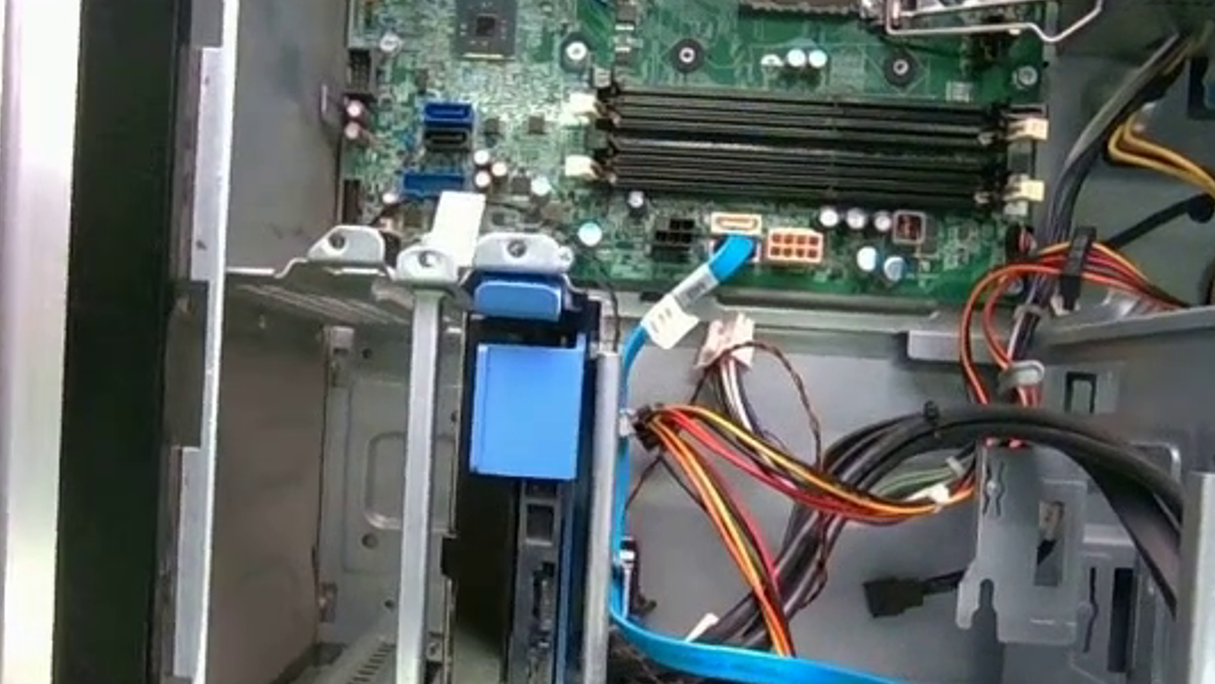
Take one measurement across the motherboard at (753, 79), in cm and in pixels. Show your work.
Physical size: about 24.5 cm
Opposite edges: (347, 79), (1042, 79)
Size in pixels = 1042 - 347 = 695 px
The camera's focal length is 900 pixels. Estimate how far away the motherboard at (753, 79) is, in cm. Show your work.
Distance from the camera = focal length * physical size / size in pixels = 900 * 24.5 / 695 = 31.7 cm
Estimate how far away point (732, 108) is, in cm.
31.4
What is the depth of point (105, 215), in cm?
16.6
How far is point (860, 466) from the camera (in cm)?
28.3
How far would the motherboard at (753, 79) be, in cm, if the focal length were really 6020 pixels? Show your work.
Distance from the camera = focal length * physical size / size in pixels = 6020 * 24.5 / 695 = 212.2 cm
